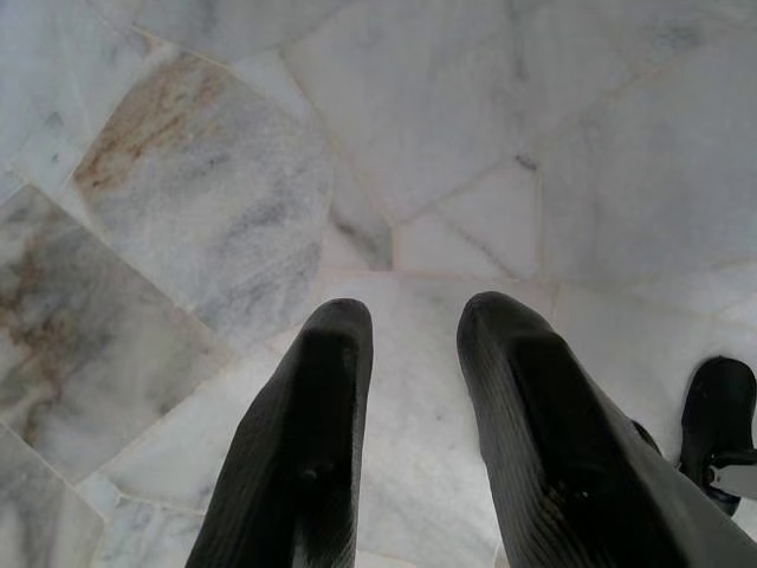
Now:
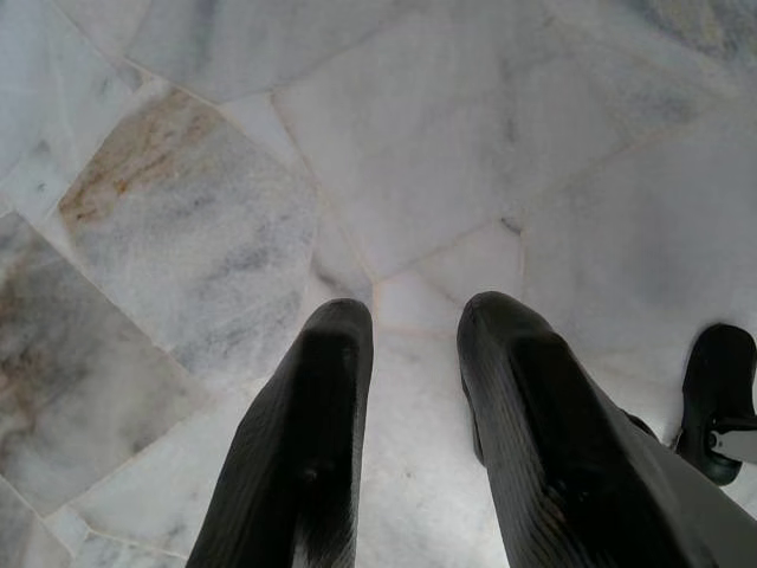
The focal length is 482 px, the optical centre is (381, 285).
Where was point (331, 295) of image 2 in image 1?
[350, 245]
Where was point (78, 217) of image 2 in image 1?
[94, 184]
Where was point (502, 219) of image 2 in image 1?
[517, 157]
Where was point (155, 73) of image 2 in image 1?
[163, 39]
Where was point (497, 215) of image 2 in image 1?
[512, 154]
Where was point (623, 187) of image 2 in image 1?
[636, 117]
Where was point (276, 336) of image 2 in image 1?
[298, 288]
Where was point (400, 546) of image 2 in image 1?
[434, 488]
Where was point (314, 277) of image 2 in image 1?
[332, 227]
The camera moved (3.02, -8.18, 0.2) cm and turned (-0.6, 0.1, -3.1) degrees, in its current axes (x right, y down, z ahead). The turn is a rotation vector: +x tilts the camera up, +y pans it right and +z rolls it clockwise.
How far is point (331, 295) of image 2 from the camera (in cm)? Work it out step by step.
In image 1: (350, 245)
Lens distortion: small
With the camera's turn undone = (350, 245) rotated by (0.6, -0.1, 3.1) degrees = (351, 238)
Parallax in y = 238 - 295 = -57 px
Pixels from centre = 238 - 285 = -47 px
Depth = (focal length * move down - pixels from centre * move ahead) / parallax = (482 * (-8.18) - (-47) * 0.2) / (-57) = (-3942.76 - (-9.4)) / (-57) = -3933.36 / (-57) = 69.0 cm
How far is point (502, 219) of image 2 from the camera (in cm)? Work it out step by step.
In image 1: (517, 157)
Lens distortion: small
With the camera's turn undone = (517, 157) rotated by (0.6, -0.1, 3.1) degrees = (523, 159)
Parallax in y = 159 - 219 = -60 px
Pixels from centre = 159 - 285 = -126 px
Depth = (focal length * move down - pixels from centre * move ahead) / parallax = (482 * (-8.18) - (-126) * 0.2) / (-60) = (-3942.76 - (-25.2)) / (-60) = -3917.56 / (-60) = 65.3 cm
